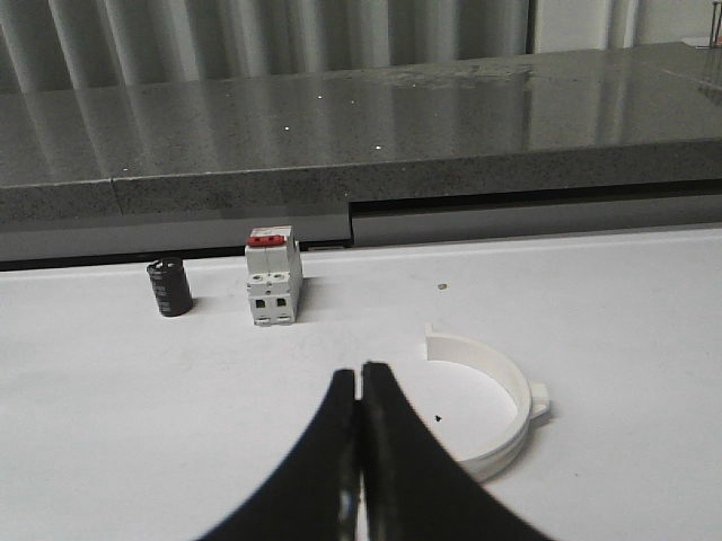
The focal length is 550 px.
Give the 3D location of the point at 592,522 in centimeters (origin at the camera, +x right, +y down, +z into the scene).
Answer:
(12.1, 13.6, 28.7)

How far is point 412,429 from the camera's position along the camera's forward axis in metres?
0.087

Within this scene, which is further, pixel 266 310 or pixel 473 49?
pixel 473 49

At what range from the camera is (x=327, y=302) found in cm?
49.8

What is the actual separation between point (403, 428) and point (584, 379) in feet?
1.111

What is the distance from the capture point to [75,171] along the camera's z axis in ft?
1.898

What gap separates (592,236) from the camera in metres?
0.574

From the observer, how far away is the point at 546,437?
1.115ft

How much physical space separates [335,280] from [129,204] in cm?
22.0

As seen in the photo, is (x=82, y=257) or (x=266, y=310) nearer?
(x=266, y=310)

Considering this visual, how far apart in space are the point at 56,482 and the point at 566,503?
296mm

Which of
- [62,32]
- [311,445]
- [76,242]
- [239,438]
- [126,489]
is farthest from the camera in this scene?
[62,32]

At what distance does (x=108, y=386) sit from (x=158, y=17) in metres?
0.884

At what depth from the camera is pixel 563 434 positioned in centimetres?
34.2

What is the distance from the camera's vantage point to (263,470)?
33.5 centimetres

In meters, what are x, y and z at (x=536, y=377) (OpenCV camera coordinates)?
(0.125, 0.084, 0.390)

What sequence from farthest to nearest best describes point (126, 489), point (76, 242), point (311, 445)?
point (76, 242)
point (126, 489)
point (311, 445)

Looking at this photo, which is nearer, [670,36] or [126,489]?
[126,489]

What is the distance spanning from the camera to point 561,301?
1.546ft

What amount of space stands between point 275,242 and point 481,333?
18.2cm

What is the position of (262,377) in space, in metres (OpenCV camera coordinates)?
(-0.071, 0.089, 0.414)

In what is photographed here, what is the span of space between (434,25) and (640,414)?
0.895 metres

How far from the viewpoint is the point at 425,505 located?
0.067 m
